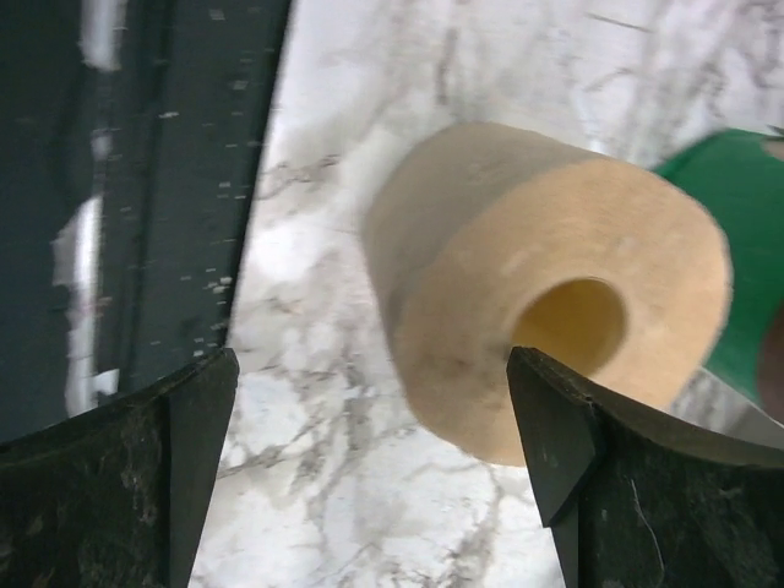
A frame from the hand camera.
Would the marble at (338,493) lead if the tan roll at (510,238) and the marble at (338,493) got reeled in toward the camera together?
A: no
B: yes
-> A
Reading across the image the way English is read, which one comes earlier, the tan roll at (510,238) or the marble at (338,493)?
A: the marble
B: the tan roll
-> A
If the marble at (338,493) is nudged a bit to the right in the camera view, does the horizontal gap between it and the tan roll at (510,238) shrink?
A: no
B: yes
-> B
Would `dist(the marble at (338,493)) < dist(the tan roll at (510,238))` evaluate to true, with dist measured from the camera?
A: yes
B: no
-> B
